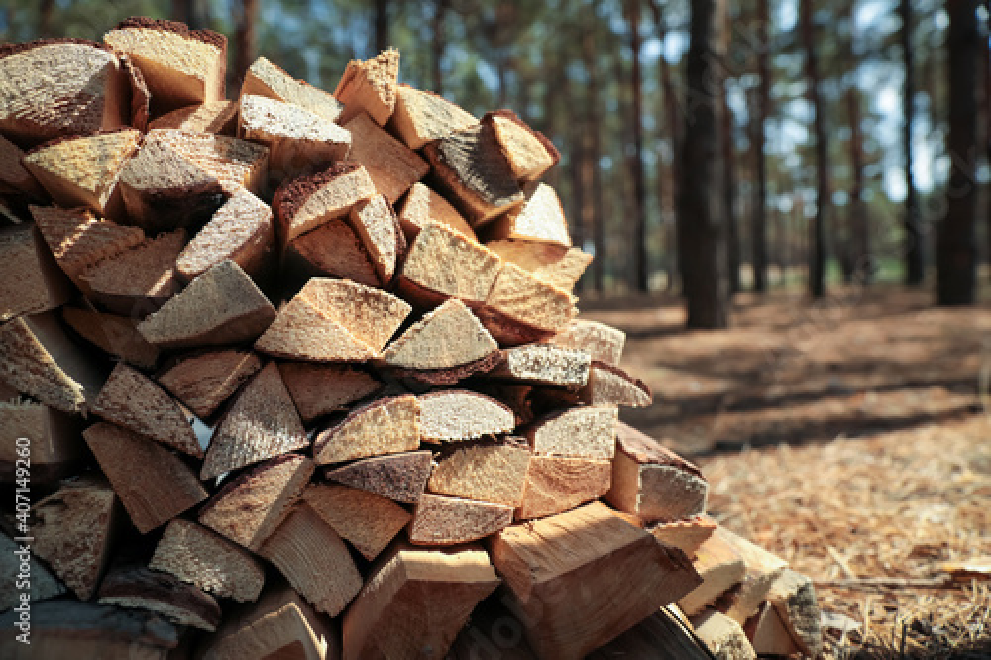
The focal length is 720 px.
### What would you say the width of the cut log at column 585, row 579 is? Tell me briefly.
Just about 15.0 cm.

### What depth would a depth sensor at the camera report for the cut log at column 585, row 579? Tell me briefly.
Somewhere near 72.5 cm.

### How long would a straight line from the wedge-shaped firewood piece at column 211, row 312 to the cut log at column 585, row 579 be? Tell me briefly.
Just about 45.6 cm.

